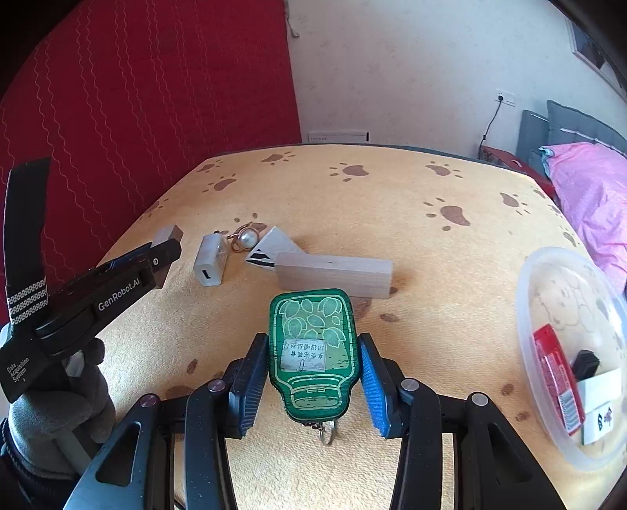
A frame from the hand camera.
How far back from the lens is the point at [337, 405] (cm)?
Roughly 9 centimetres.
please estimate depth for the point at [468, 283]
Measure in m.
Approximately 0.19 metres.
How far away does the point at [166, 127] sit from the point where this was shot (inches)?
Estimated at 15 inches.
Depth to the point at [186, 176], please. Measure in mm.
It's 450 millimetres away.
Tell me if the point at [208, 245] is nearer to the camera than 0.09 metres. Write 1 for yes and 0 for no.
0
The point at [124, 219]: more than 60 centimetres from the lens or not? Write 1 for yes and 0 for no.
0
